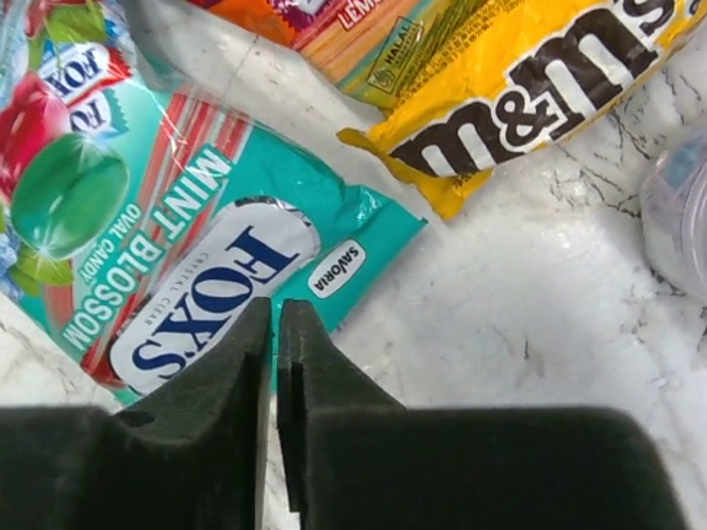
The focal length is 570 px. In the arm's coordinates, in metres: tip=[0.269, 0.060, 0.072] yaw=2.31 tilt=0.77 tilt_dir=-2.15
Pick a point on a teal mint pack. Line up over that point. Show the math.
Teal mint pack: at (132, 210)
Going straight down, the gripper lands at: (303, 283)
Offset right in the image ≈ -0.049 m
Offset up in the image ≈ 0.023 m
Image right, in the arm's axes = (cos(yaw), sin(yaw)) = (cos(2.31), sin(2.31)) = (-0.674, 0.739)
Image up, in the arm's axes = (-sin(yaw), cos(yaw)) = (-0.739, -0.674)
Move = offset right × image right + offset up × image up = -0.049 × (-0.674, 0.739) + 0.023 × (-0.739, -0.674) = (0.016, -0.052) m
Goal = tip + move = (0.269, 0.060) + (0.016, -0.052) = (0.285, 0.008) m
Length of the move = √(0.016² + (-0.052)²) = 0.054 m
Lined up to begin with (within 0.02 m)? 0.054 ≥ 0.02, so no
